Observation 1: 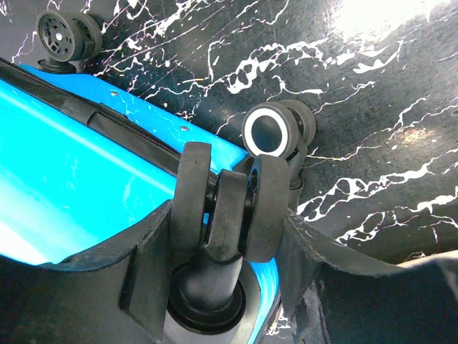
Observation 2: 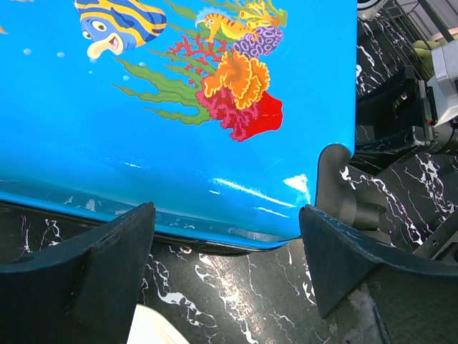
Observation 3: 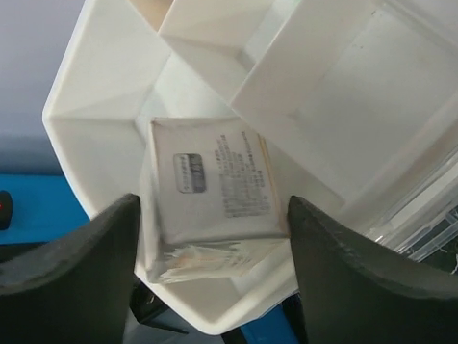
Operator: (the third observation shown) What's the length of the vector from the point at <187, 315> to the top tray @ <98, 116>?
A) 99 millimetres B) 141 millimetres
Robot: B) 141 millimetres
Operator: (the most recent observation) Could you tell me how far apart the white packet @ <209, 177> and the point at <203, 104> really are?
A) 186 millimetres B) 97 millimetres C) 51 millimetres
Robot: B) 97 millimetres
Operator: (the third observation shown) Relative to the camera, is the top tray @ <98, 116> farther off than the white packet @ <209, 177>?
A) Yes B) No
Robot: A) Yes
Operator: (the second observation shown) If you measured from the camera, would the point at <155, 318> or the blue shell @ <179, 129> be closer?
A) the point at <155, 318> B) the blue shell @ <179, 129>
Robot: B) the blue shell @ <179, 129>
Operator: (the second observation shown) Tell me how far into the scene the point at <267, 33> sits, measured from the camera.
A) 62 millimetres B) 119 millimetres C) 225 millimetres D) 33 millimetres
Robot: C) 225 millimetres
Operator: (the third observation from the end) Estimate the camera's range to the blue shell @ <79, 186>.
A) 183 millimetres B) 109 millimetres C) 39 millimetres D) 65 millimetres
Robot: A) 183 millimetres
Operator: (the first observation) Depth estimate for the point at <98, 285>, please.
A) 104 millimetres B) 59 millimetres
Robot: B) 59 millimetres
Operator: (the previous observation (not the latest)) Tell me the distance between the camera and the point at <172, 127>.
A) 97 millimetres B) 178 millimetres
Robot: B) 178 millimetres
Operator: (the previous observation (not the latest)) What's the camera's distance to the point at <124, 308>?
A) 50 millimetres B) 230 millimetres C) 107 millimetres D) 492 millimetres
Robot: C) 107 millimetres
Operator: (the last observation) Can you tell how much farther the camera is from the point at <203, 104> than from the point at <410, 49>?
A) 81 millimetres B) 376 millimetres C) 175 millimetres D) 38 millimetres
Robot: A) 81 millimetres
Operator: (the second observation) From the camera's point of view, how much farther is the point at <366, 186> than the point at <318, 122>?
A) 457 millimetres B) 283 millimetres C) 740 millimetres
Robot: B) 283 millimetres
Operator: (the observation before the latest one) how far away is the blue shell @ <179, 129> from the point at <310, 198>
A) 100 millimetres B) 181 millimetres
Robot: A) 100 millimetres
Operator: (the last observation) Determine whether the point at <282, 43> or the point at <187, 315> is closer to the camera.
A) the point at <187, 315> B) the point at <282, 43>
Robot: B) the point at <282, 43>
